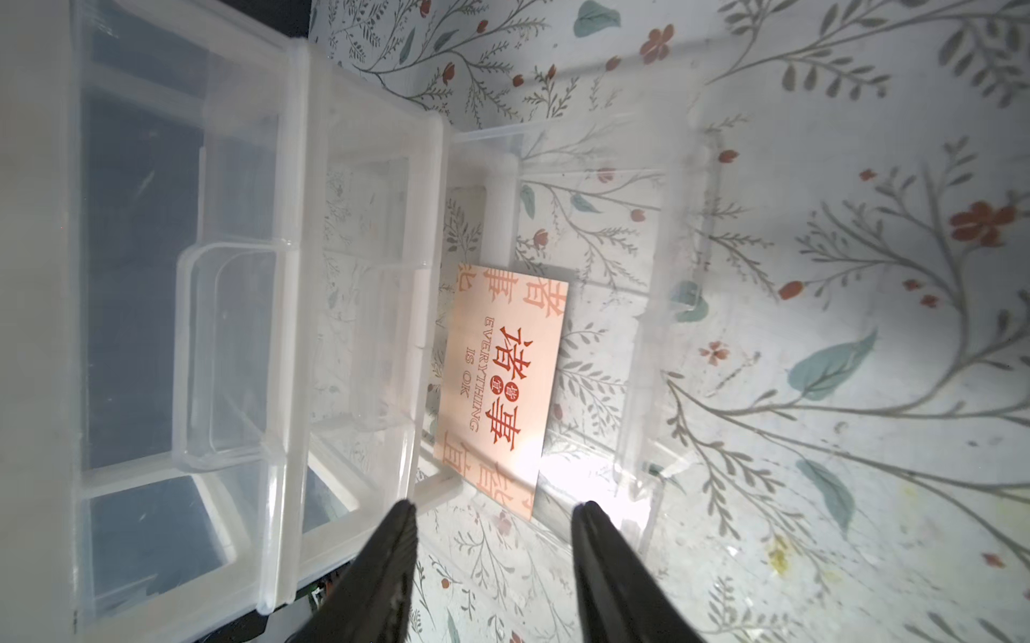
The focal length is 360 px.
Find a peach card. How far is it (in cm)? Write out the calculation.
Position in the image: (509, 309)
Edges: (479, 489), (514, 273)
Span in the image = √((514 - 479)² + (489 - 273)²) = 219 px
Physical span ≈ 14.6 cm
Depth = focal length · physical span / span in the image = 360 · 14.6 / 219 = 24.0 cm
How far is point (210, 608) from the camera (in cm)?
15.3
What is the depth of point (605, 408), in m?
0.203
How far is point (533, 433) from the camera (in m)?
0.229
